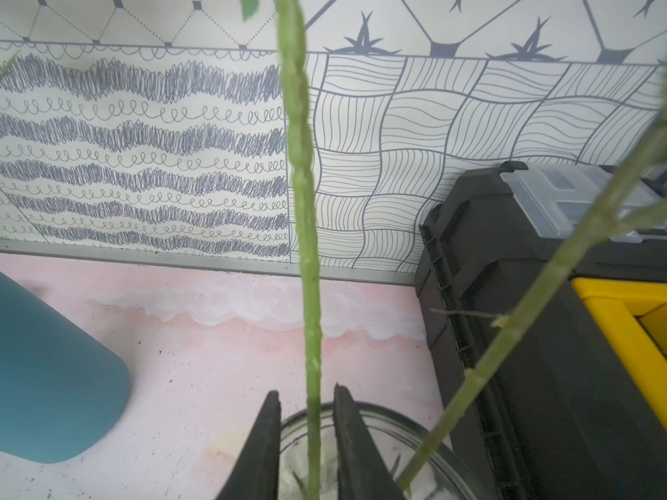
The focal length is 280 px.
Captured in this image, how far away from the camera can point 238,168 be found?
32.3 cm

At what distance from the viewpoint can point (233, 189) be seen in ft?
1.131

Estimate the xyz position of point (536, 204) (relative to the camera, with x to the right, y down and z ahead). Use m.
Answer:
(0.168, -0.036, 0.255)

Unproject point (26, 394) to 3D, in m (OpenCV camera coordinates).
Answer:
(-0.222, 0.098, 0.180)

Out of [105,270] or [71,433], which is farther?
[105,270]

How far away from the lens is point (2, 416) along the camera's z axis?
0.573ft

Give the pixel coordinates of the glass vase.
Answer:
[404, 421]

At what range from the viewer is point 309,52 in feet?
0.798

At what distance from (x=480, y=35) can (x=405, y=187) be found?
144mm

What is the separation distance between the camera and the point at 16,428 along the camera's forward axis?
0.186 meters

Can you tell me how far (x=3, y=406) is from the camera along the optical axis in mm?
171

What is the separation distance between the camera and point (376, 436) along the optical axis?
111 mm

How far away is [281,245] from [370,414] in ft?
1.065

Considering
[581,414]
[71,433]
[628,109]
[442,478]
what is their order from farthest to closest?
[628,109]
[71,433]
[581,414]
[442,478]

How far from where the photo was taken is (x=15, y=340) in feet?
0.546

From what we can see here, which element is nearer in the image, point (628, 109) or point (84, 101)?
point (84, 101)

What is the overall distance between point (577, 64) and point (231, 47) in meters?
0.297

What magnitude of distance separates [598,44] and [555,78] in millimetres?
30
